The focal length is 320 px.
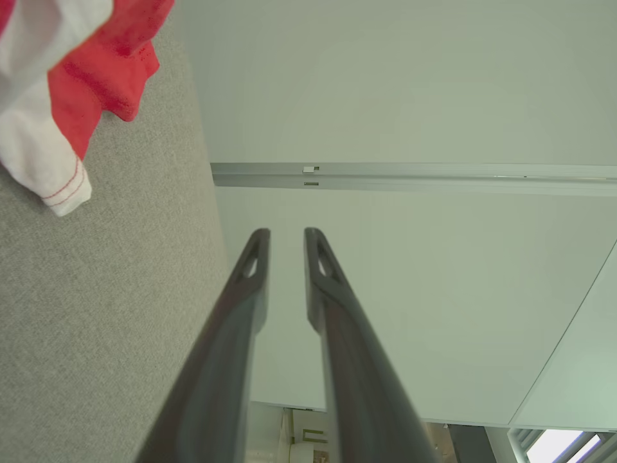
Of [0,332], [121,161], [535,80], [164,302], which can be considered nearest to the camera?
[0,332]

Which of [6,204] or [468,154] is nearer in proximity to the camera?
[6,204]

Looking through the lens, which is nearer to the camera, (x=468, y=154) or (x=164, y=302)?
(x=164, y=302)

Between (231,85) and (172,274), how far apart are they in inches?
17.35

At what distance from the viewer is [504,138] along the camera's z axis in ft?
1.973

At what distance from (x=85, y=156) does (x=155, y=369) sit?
0.192 meters

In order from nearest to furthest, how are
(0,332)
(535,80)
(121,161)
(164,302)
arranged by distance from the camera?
(0,332)
(121,161)
(164,302)
(535,80)

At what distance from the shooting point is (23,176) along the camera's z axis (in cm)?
12.6

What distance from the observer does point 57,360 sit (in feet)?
0.533

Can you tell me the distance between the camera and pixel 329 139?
0.642 metres

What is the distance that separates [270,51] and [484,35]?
0.353m

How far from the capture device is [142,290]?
0.244 m

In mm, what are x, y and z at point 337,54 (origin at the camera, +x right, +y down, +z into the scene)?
(51, -311, 550)

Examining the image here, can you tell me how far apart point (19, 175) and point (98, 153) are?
7.1 cm

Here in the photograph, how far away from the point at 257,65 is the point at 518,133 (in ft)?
1.618

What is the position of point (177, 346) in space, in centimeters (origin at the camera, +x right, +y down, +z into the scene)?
(-13.3, 11.7, 31.0)

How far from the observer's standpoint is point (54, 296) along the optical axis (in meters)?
0.159

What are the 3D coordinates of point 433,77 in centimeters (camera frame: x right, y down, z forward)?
(21.5, -26.6, 55.4)

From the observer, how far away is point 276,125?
63.3 cm

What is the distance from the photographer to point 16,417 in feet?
0.455

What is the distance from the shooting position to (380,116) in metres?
0.603

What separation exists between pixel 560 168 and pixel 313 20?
536 mm
